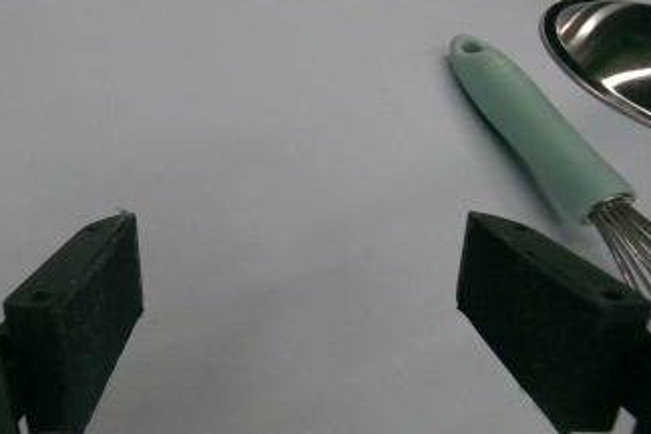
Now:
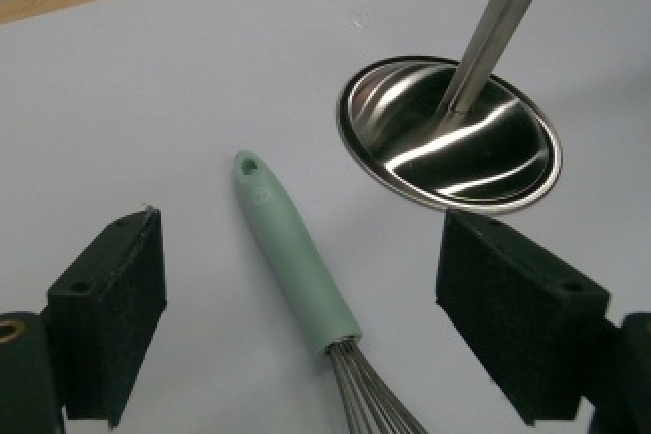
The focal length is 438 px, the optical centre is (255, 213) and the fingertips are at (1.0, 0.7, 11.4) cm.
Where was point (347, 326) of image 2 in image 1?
[615, 185]
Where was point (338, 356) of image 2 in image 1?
[606, 222]
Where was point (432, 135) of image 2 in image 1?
out of view
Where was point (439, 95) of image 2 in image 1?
out of view
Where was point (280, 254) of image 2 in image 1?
[520, 120]
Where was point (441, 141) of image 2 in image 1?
out of view
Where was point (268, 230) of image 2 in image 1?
[501, 97]
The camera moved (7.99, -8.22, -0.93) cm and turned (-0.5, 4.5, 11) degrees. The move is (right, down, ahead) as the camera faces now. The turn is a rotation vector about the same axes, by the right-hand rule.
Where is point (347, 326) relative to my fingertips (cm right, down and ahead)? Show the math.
Match in image 1: (615, 185)
Lens distortion: small
With the camera's turn undone = (615, 185) rotated by (0.5, -4.5, -11) degrees = (550, 122)
Disparity in y = 122 - 326 = -204 px
Pixels from centre = 122 - 213 = -91 px
Depth = (focal length * move down - pixels from centre * move ahead) / disparity = (438 * (-8.22) - (-91) * (-0.93)) / (-204) = (-3600.36 - 84.63) / (-204) = -3684.99 / (-204) = 18.1 cm
Right of the camera = (x - centre x) * depth / focal length = (347 - 255) * 18.1 / 438 = 3.8 cm
Down from the camera = (y - centre y) * depth / focal length = (326 - 213) * 18.1 / 438 = 4.7 cm
Offset = (right, down, depth) - fingertips = (3.8, 4.7, 18.1) - (1.0, 0.7, 11.4) = (2.8, 4.0, 6.7) cm
Would the fingertips close on that exact spot? no
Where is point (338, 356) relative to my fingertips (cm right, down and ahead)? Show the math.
Match in image 1: (606, 222)
Lens distortion: small
With the camera's turn undone = (606, 222) rotated by (0.5, -4.5, -11) degrees = (548, 158)
Disparity in x = 548 - 338 = 210 px
Pixels from centre = 548 - 255 = 293 px
Depth = (focal length * move right - pixels from centre * move ahead) / disparity = (438 * 7.99 - 293 * (-0.93)) / 210 = (3499.62 - (-272.49)) / 210 = 3772.11 / 210 = 18.0 cm
Right of the camera = (x - centre x) * depth / focal length = (338 - 255) * 18.0 / 438 = 3.4 cm
Down from the camera = (y - centre y) * depth / focal length = (356 - 213) * 18.0 / 438 = 5.9 cm
Offset = (right, down, depth) - fingertips = (3.4, 5.9, 18.0) - (1.0, 0.7, 11.4) = (2.4, 5.2, 6.6) cm
Would the fingertips close on that exact spot? no
